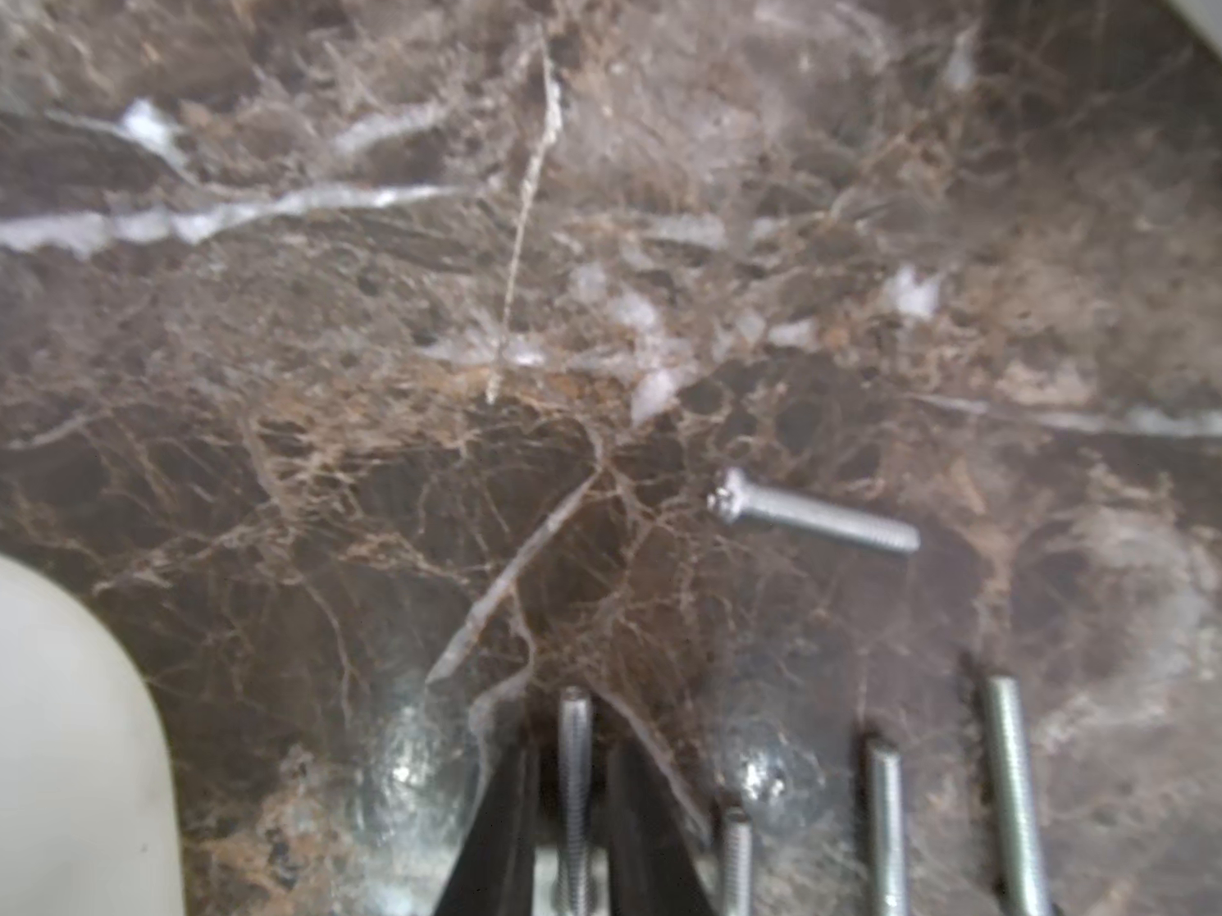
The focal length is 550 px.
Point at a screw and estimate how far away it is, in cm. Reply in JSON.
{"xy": [741, 499], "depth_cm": 8.8}
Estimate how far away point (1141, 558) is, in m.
0.09
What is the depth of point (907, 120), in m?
0.09
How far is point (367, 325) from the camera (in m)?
0.09
